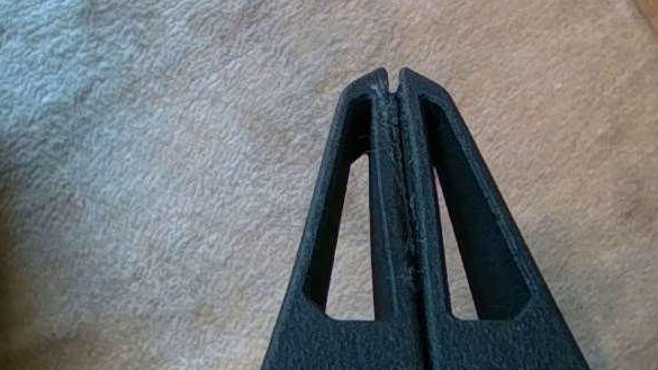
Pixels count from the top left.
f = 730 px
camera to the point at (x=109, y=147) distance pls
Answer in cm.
Depth: 67 cm.
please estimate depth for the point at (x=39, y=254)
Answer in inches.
I'd say 26 in.
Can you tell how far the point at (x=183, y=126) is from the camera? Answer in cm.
It's about 67 cm away.
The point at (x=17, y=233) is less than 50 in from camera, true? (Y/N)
Y.
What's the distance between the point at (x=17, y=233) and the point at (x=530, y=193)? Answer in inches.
That's roughly 18 in.
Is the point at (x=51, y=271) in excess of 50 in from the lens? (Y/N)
N.
